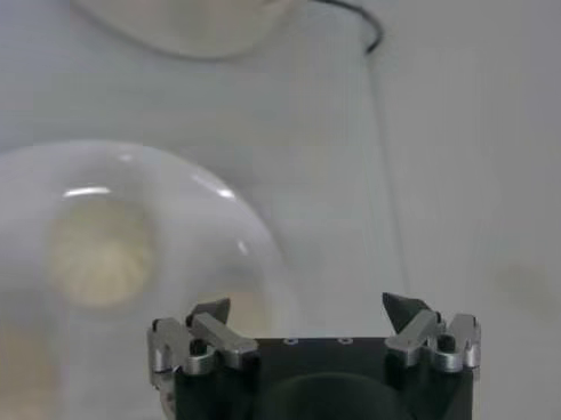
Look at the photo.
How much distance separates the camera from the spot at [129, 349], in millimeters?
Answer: 299 mm
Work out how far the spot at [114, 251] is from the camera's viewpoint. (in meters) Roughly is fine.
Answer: 0.31 m
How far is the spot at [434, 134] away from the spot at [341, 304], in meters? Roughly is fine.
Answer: 0.25 m
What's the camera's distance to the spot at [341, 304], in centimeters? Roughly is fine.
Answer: 44 cm
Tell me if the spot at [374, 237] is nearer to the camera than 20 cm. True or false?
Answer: false
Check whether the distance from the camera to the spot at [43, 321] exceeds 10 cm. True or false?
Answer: true
